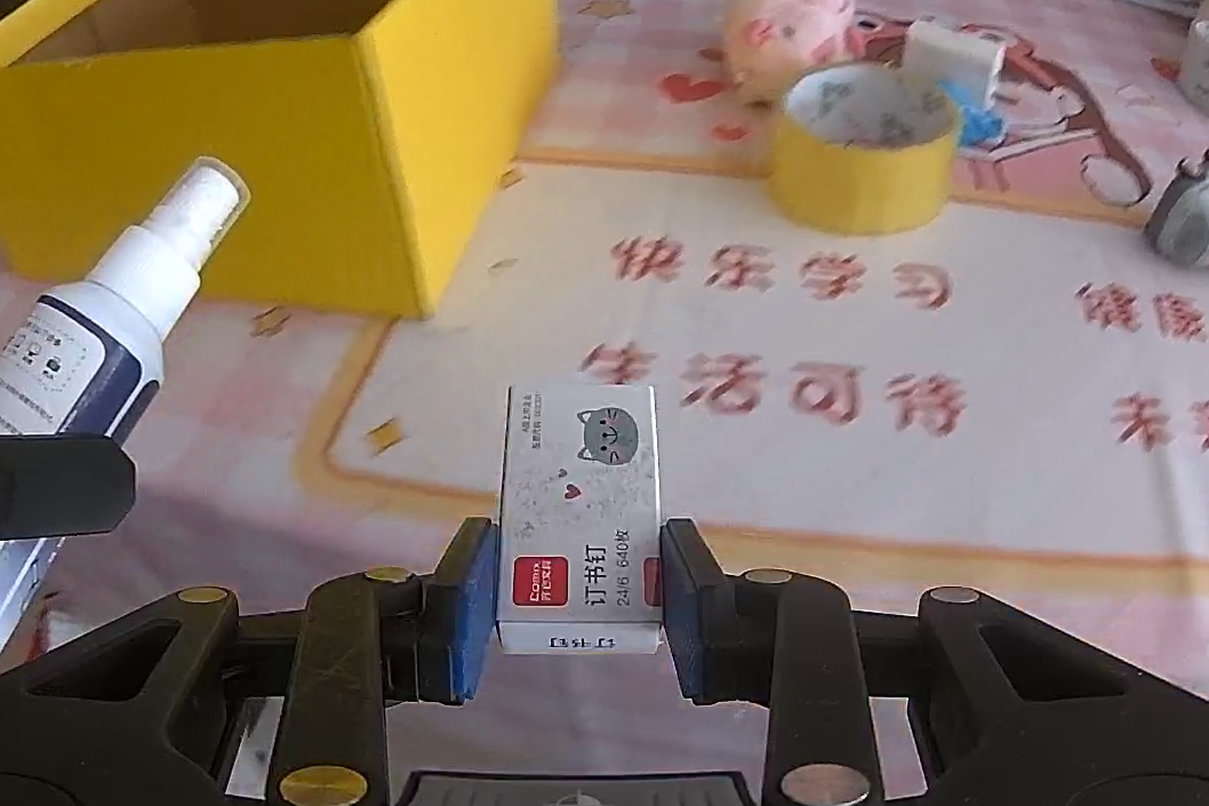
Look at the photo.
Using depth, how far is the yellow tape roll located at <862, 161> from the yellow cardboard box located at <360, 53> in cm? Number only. 19.3
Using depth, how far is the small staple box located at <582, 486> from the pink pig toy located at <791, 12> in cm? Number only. 32.2
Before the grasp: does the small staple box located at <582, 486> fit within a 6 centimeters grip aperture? yep
